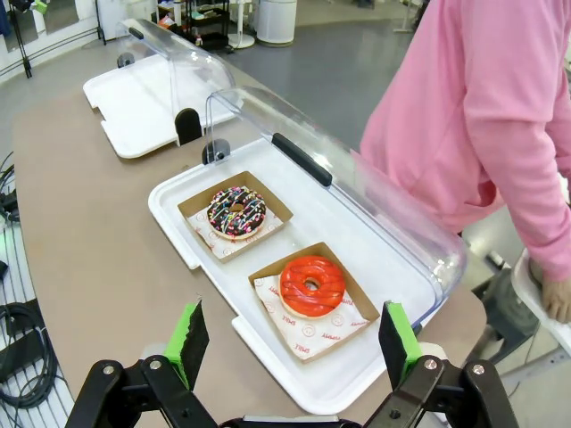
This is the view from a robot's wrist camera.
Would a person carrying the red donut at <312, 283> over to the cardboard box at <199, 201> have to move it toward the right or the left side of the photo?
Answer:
left
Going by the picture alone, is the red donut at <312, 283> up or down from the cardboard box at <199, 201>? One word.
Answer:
down
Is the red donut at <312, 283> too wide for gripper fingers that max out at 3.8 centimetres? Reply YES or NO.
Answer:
YES.
